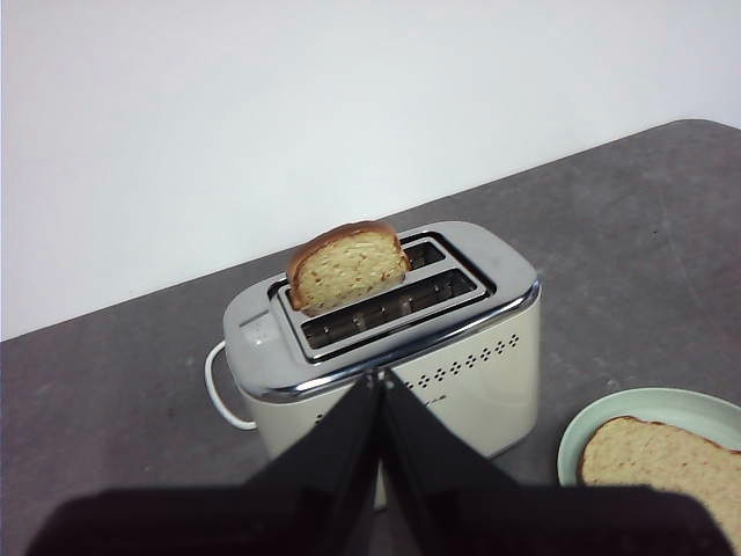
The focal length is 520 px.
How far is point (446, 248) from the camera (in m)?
0.48
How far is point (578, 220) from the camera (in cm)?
81.3
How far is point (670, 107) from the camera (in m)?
1.04
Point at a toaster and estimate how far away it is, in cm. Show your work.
Location: (463, 360)
Edges: (221, 340), (538, 339)
Size in the image = sqrt((538 - 221)^2 + (340 - 339)^2) = 317 px
Actual size: about 25.6 cm
Distance from the camera = focal length * actual size / size in the image = 520 * 25.6 / 317 = 42.0 cm
